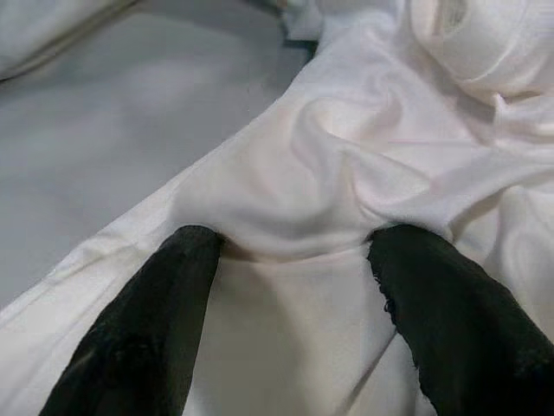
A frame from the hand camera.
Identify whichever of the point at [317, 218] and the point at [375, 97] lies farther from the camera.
point at [375, 97]
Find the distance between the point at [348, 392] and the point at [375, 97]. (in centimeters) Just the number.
9.4
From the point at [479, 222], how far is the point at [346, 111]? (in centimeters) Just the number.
5.4
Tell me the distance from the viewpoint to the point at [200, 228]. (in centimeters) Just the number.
10.1
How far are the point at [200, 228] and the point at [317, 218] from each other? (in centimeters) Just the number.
3.4
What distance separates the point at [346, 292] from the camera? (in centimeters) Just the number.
10.1
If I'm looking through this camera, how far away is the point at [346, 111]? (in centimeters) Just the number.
11.9
